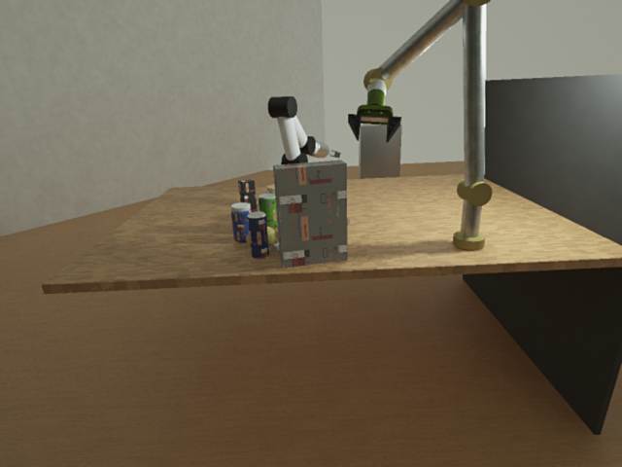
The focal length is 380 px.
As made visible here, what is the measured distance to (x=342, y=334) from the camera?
1.84 meters

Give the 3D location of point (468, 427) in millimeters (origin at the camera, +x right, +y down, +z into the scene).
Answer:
(540, 663, 1316)

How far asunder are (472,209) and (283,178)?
554 mm

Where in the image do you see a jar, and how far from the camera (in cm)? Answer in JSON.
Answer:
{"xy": [240, 221], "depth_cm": 123.7}

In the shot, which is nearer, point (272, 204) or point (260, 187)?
point (272, 204)

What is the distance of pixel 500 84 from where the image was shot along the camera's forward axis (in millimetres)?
1767

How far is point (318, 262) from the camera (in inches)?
42.96

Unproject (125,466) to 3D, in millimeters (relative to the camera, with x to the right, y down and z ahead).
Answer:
(-593, 745, 1231)

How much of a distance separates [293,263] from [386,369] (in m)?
0.80

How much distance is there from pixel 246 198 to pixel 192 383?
82.2 cm

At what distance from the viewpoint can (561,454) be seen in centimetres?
120.7

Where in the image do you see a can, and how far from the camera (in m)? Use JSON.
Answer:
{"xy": [269, 209], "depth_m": 1.333}

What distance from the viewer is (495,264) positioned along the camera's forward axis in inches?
41.36

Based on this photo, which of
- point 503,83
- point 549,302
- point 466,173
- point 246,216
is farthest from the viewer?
point 503,83

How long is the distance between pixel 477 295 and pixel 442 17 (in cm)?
155.5

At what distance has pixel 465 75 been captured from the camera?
993mm

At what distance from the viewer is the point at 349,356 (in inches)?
66.45

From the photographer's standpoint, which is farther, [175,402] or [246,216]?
[175,402]

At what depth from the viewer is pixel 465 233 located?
114.0 centimetres

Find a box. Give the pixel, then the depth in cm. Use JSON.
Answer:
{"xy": [311, 212], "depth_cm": 103.6}
